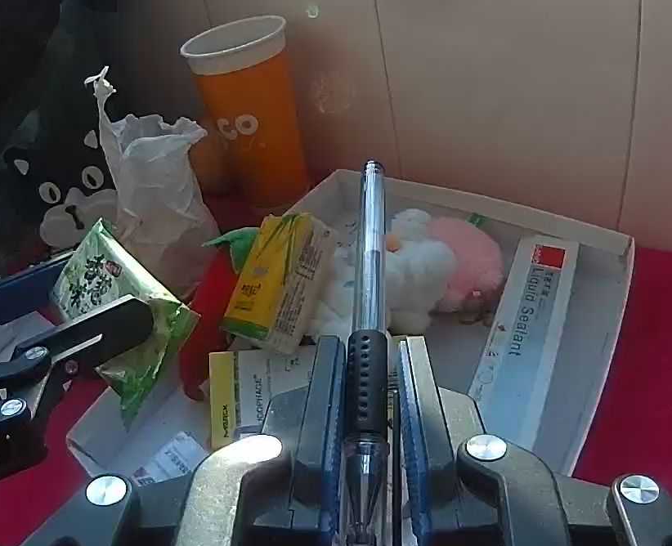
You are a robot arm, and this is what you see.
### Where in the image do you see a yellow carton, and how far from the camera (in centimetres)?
(x=280, y=283), 25.9 centimetres

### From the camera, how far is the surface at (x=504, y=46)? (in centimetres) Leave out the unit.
31.5

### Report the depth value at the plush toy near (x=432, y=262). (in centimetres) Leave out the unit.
27.5

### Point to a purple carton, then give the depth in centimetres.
not visible

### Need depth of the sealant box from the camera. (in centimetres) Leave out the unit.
28.4

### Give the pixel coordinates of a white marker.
not visible

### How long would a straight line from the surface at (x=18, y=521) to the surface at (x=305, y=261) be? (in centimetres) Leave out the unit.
27.3

